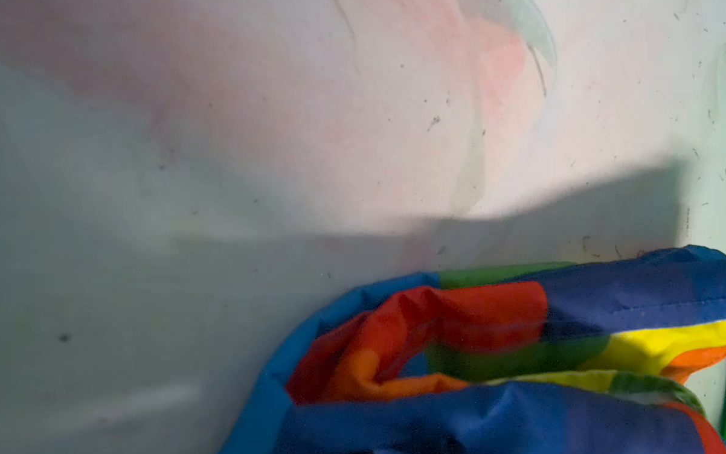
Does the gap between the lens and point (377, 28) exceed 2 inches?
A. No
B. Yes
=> B.
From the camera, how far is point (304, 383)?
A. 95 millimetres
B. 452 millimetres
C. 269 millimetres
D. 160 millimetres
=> A.
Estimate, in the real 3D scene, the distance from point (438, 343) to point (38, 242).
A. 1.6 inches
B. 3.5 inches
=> B.
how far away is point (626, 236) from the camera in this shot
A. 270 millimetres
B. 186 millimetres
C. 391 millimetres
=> B.
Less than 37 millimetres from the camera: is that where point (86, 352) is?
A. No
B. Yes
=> A.
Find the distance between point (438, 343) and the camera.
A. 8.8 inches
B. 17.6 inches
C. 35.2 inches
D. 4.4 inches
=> D.
